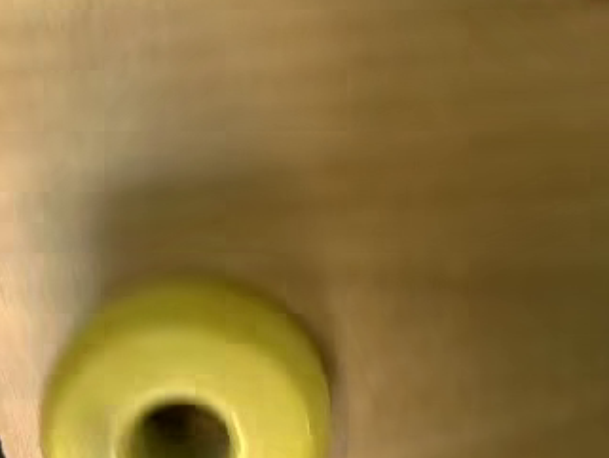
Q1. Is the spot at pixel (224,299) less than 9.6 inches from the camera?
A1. Yes

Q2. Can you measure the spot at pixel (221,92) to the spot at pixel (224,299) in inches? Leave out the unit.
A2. 1.4

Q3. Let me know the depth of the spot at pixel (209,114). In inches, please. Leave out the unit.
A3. 5.0

